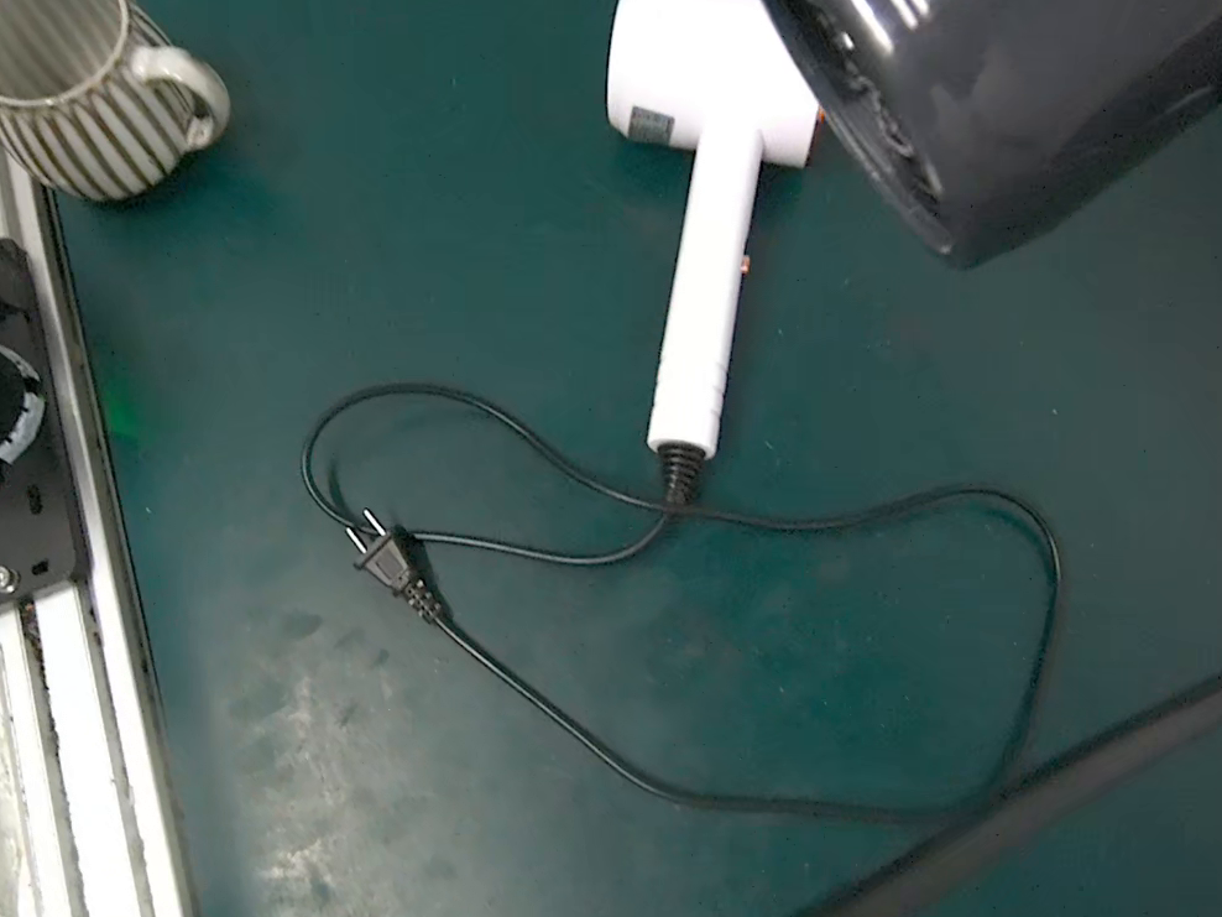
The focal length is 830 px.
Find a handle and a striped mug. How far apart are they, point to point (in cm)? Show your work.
Handle: pixel (688, 401), depth: about 40.9 cm
Striped mug: pixel (94, 102), depth: about 42.5 cm
Gap across the image: about 33.5 cm
Depth gap = 42.5 - 40.9 = 1.6 cm
Total distance = sqrt(gap across the image^2 + depth gap^2) = sqrt(33.5^2 + 1.6^2) = 33.5 cm
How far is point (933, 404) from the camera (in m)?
0.439
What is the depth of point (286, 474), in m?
0.446
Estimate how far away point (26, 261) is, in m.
0.484
